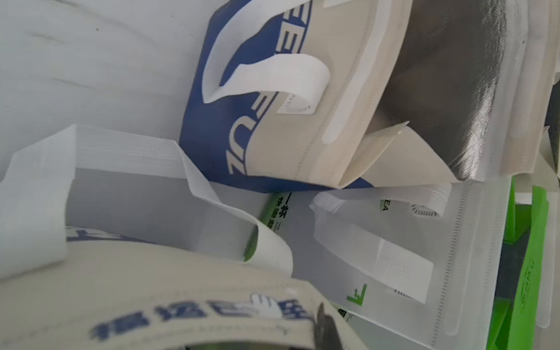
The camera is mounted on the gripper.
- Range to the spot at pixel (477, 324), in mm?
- ~184 millimetres
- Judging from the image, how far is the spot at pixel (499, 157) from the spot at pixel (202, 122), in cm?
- ~22.8 centimetres
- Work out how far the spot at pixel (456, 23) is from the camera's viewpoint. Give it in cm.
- ~21.0 centimetres
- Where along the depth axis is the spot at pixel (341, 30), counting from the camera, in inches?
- ~7.5 inches
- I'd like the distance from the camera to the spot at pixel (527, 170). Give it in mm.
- ~183 millimetres
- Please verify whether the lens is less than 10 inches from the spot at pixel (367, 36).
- yes
